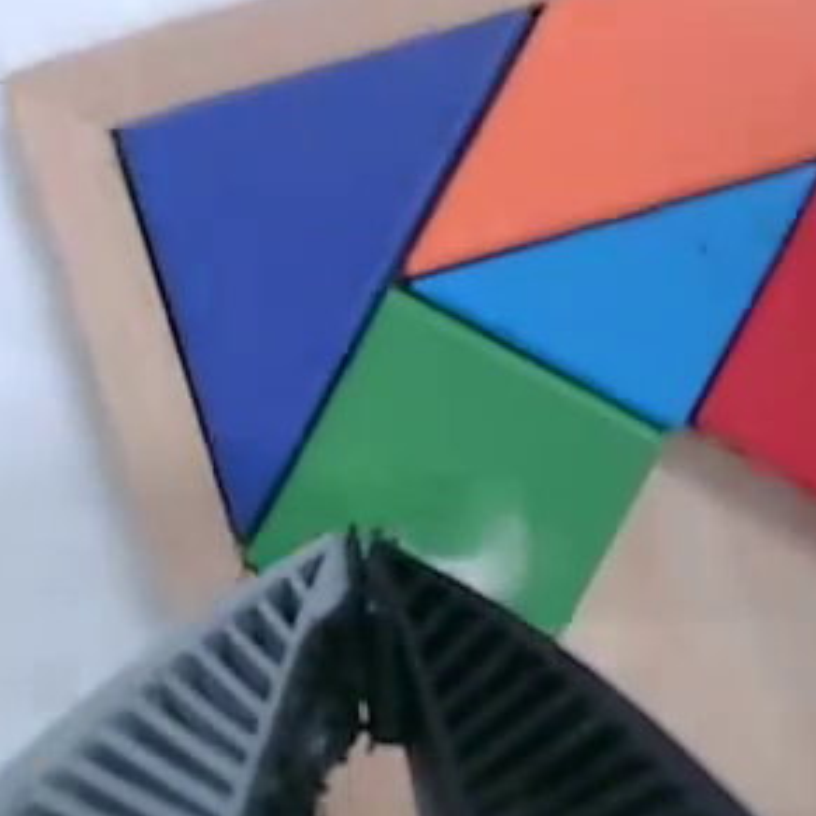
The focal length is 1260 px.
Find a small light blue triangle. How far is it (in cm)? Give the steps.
Pixel: (623, 295)
Edges: (614, 223), (673, 428)
Apparent size = sqrt((673 - 614)**2 + (428 - 223)**2) = 213 px
Real size ~ 2.4 cm
Depth = focal length * real size / apparent size = 1260 * 2.4 / 213 = 14.2 cm
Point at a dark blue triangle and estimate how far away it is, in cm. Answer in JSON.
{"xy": [284, 228], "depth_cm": 14.5}
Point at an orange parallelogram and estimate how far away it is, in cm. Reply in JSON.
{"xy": [708, 71], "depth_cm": 14.5}
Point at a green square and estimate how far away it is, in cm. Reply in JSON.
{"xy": [455, 466], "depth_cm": 14.5}
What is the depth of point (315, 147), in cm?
14.6
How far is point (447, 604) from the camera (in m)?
0.115
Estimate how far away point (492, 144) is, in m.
0.145
